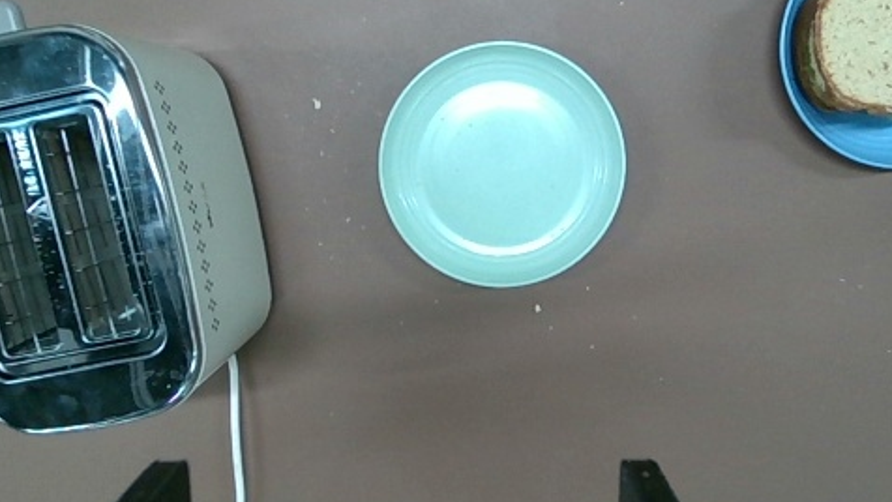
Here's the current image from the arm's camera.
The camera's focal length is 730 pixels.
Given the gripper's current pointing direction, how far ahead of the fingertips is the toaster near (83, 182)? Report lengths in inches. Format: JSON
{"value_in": 12.2}
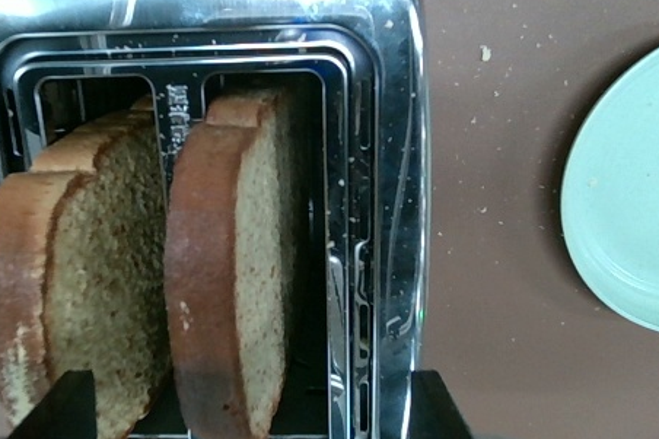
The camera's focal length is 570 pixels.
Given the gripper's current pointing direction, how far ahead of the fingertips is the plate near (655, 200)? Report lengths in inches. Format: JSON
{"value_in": 7.6}
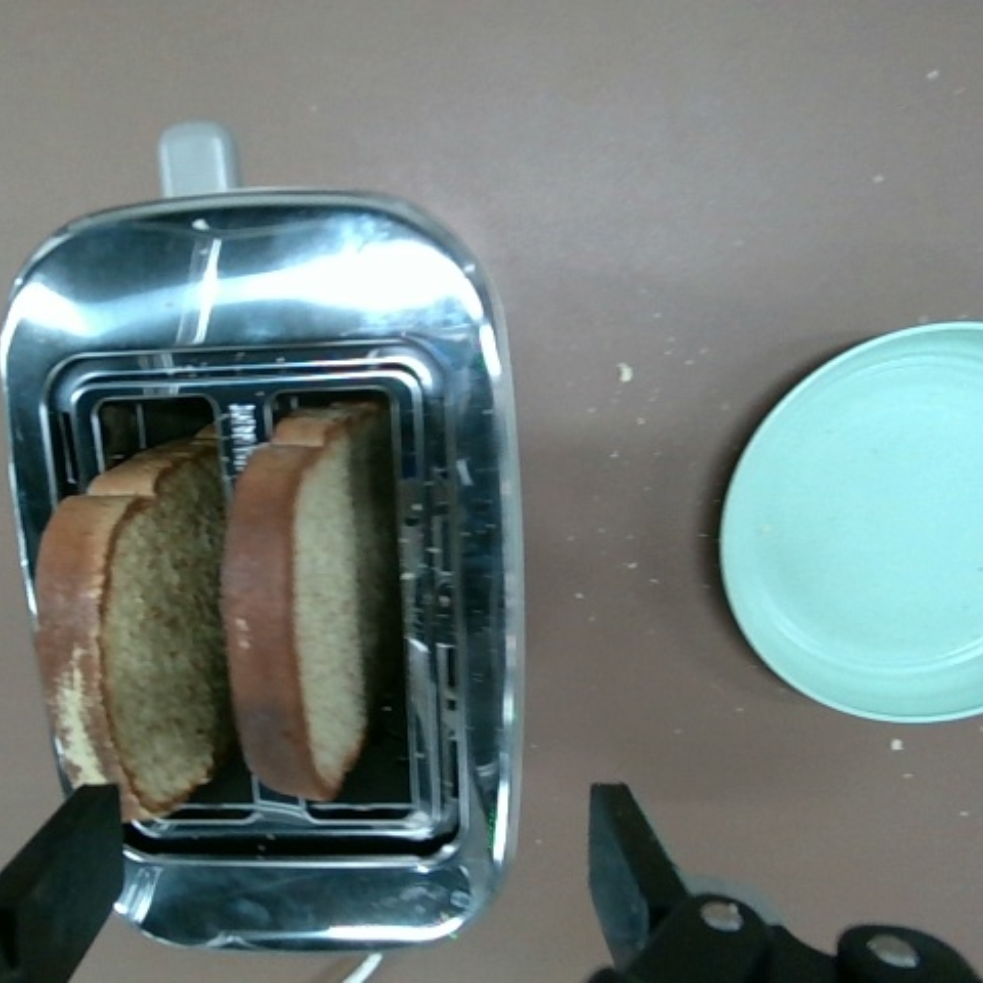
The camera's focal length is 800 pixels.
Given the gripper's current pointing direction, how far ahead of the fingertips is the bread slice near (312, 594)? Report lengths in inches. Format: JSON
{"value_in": 1.8}
